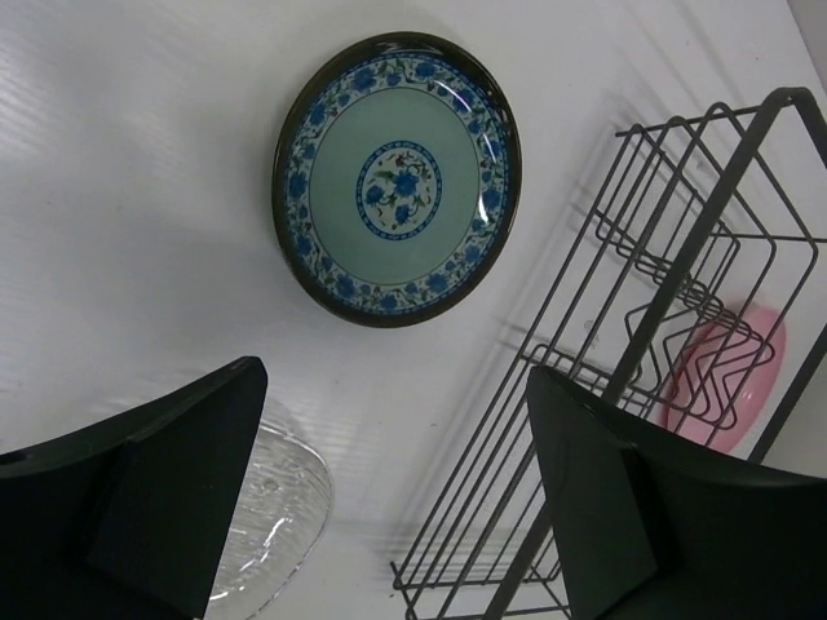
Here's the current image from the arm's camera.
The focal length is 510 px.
Question: how far left or right do the fingers have to go to be in line with the rack at (704, 239)
Give it in meters.
Answer: right 0.151 m

Question: How much does the wrist need to advance for the fingertips to be even with the teal plate at (398, 180) in meters?
Answer: 0.149 m

Question: How far away along the pointing direction is the rack at (704, 239) from the gripper fingertips in meters?
Answer: 0.109 m

